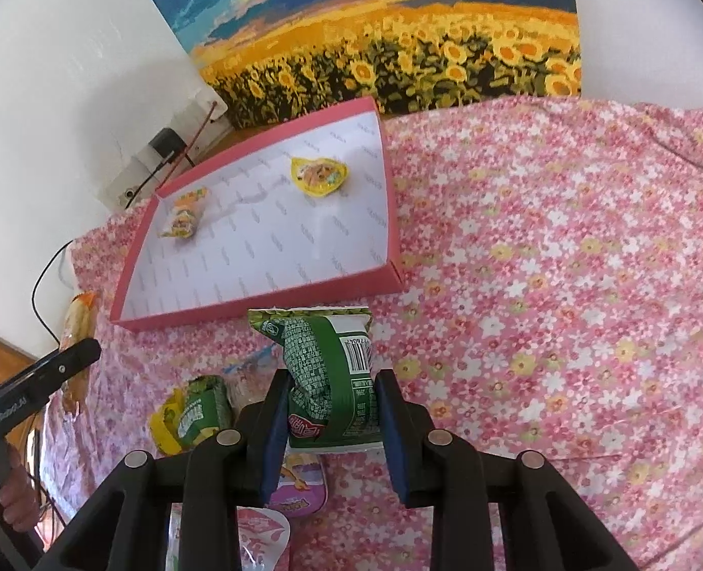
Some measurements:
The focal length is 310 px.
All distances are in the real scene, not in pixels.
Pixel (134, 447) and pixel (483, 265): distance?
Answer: 0.298 metres
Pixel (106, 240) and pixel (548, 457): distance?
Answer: 0.487 metres
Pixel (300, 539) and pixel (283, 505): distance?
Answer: 0.026 metres
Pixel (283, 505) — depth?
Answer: 0.125 metres
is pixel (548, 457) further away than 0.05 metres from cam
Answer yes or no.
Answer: yes
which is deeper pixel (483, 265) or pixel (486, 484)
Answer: pixel (483, 265)
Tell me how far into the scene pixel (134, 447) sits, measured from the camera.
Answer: 0.190 metres
